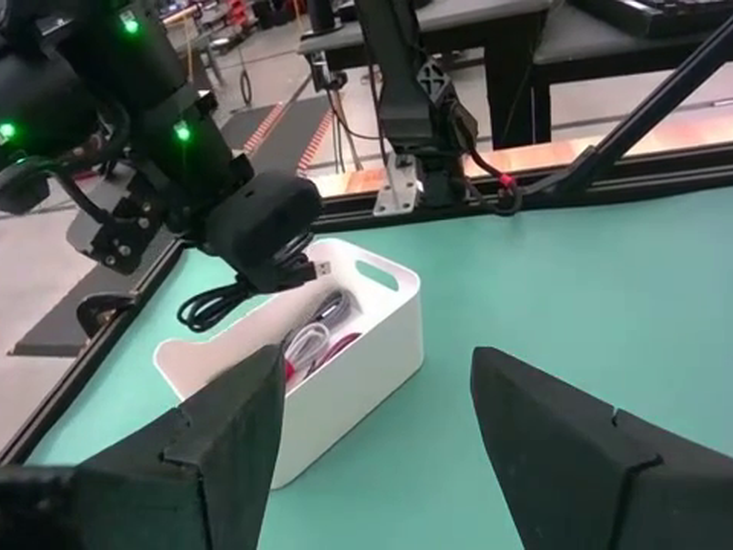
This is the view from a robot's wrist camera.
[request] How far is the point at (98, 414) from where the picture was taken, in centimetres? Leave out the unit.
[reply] 47.7
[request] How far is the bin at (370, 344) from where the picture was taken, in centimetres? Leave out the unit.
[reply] 36.4
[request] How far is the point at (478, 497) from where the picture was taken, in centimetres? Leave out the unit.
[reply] 31.9
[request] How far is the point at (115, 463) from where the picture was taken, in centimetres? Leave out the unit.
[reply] 5.5
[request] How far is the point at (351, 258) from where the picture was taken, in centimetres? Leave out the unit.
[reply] 46.2
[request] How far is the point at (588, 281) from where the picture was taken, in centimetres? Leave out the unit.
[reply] 46.1
